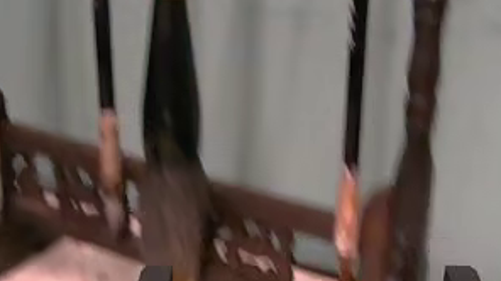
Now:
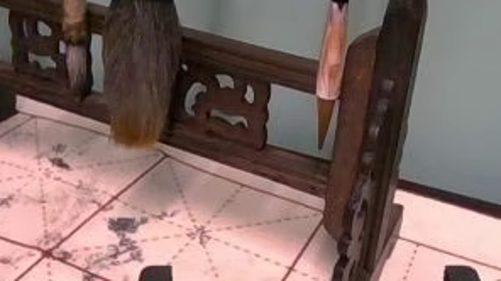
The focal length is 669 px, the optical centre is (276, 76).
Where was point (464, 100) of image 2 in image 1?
[489, 217]
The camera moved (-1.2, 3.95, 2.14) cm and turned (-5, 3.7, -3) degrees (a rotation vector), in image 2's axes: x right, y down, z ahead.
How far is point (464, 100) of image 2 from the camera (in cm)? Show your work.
Match in image 1: (489, 217)
Lens distortion: small
Corrected for the turn = (489, 217) rotated by (5, -3.7, 3) degrees = (434, 164)
Shift in y = 164 - 100 = 64 px
Pixels from centre = 164 - 76 = 88 px
Depth = (focal length * move down - pixels from centre * move ahead) / shift = (669 * 3.95 - 88 * 2.14) / 64 = (2642.55 - 188.32) / 64 = 2454.23 / 64 = 38.3 cm
